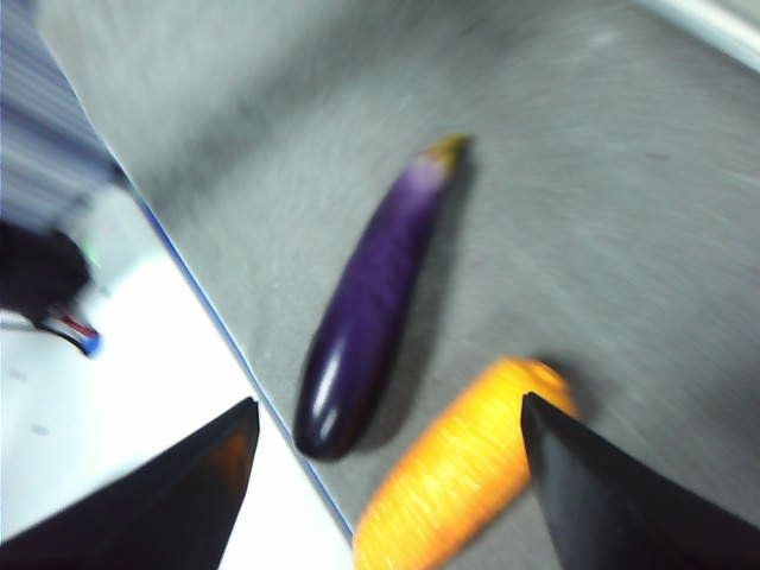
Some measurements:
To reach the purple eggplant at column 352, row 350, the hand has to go left.
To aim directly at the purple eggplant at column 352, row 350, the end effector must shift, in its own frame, down.
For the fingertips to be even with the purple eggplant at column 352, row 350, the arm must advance 0.133 m.
